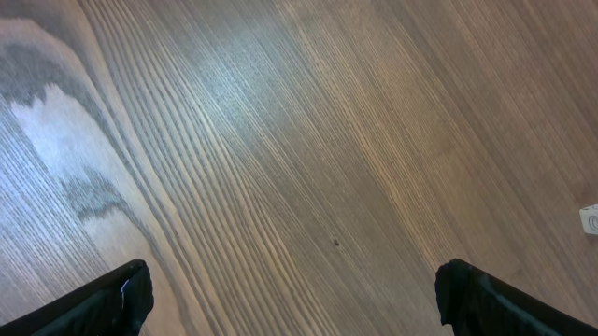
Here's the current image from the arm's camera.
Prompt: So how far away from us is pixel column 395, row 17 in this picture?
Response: 13.7 inches

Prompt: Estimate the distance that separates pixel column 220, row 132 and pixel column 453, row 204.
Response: 10.6 inches

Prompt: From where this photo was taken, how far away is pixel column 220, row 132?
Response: 12.0 inches

